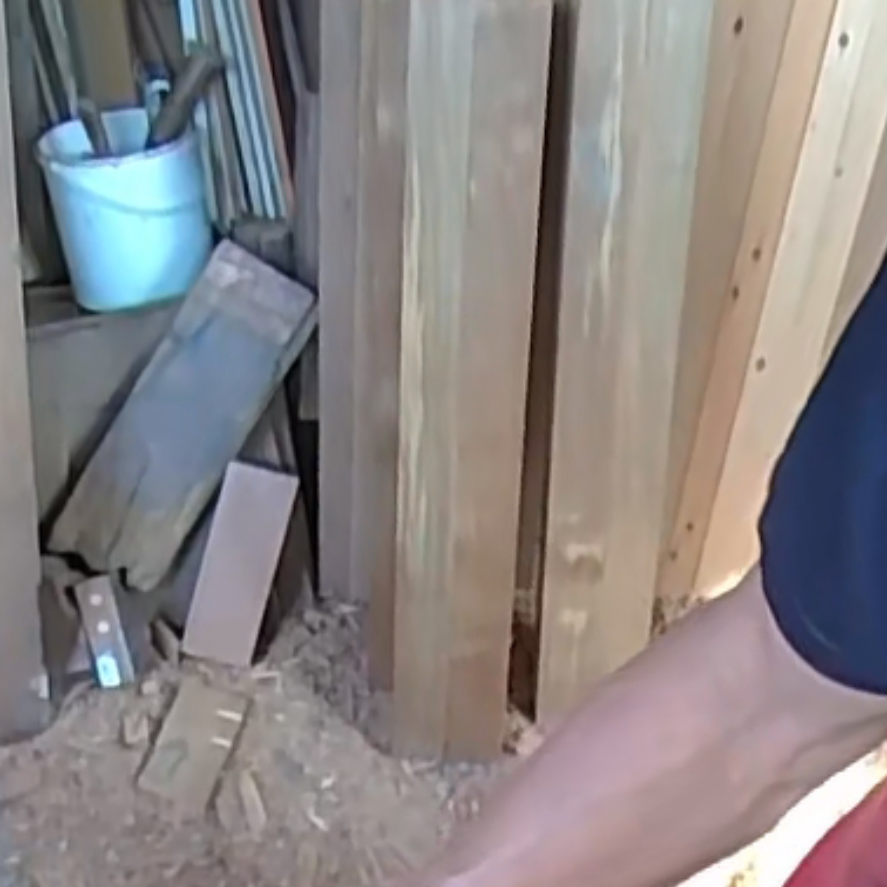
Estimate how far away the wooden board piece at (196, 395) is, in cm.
146.5
